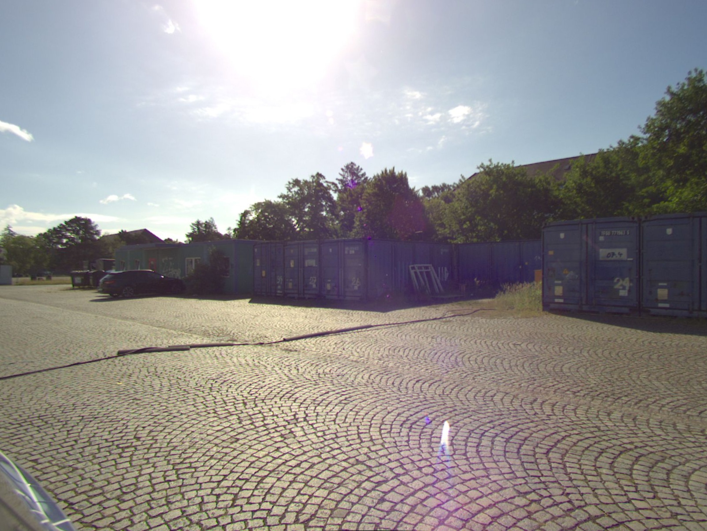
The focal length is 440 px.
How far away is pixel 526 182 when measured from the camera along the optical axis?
112 feet

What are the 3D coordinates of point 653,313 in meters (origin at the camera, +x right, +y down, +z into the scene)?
(7.64, 1.20, 10.86)

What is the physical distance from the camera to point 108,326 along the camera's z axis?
12636 mm

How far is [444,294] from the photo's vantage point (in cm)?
1961

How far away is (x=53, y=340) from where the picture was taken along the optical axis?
1007 cm

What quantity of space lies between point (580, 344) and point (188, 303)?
16935 mm

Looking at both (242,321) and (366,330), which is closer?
(366,330)

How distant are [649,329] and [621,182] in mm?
25584

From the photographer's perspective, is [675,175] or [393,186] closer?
[675,175]

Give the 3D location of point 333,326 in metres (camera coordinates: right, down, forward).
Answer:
(-0.53, 1.55, 11.67)

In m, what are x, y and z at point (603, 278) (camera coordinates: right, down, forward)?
(6.78, 0.36, 11.63)

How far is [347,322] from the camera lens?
12104 mm

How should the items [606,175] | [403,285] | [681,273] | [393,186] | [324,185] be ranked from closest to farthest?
[681,273]
[403,285]
[606,175]
[393,186]
[324,185]

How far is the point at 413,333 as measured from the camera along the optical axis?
9995mm

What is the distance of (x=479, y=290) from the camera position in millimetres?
20288

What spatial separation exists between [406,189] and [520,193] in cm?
1832

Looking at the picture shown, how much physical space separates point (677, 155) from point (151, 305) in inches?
1300

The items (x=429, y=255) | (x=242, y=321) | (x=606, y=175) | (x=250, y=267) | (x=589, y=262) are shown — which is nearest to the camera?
(x=589, y=262)

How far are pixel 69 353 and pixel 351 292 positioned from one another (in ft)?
35.9

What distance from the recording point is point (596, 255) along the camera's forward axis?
11768 mm

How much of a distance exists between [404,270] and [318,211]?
1402 inches

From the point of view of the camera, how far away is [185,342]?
10.0 meters

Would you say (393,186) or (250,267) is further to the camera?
(393,186)
